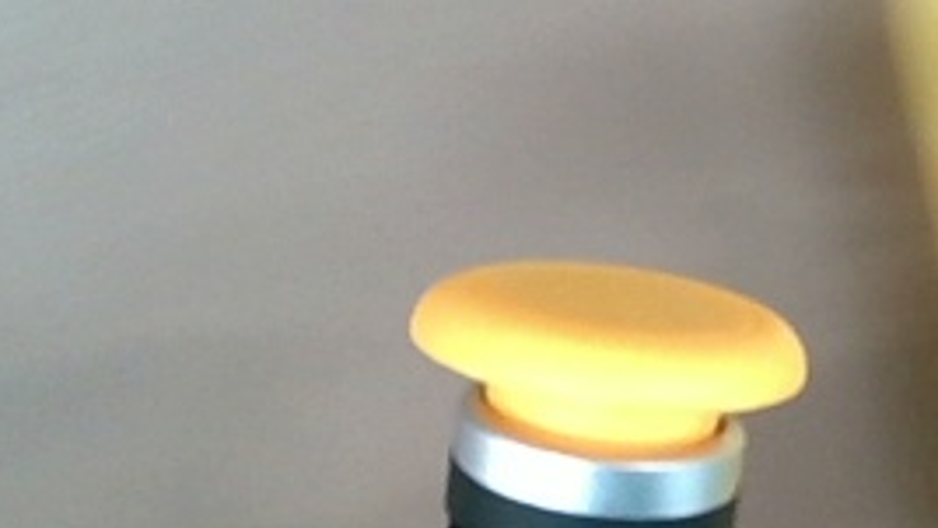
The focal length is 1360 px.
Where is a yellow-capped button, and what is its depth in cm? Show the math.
Position in the image: (610, 358)
Edge pixels: (435, 360), (803, 360)
Apparent span = 803 - 435 = 368 px
Physical span ≈ 3.6 cm
Depth = focal length · physical span / apparent span = 1360 · 3.6 / 368 = 13.3 cm
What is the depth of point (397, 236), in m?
0.266
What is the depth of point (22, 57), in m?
0.255
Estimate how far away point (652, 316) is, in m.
0.136
